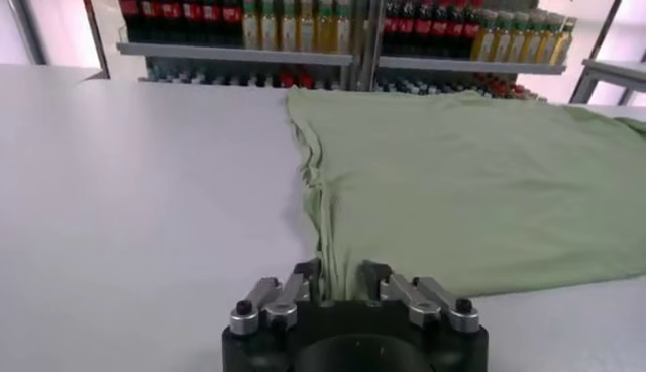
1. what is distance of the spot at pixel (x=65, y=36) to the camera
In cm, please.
Somewhere near 168.9 cm.
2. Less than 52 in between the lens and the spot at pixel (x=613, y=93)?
no
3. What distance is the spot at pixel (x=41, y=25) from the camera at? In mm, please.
That's 1657 mm.
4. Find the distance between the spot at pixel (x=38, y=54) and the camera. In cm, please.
About 168.8 cm from the camera.
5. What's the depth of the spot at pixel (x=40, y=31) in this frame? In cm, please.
Looks like 166.7 cm.
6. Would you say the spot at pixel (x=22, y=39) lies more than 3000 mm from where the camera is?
no
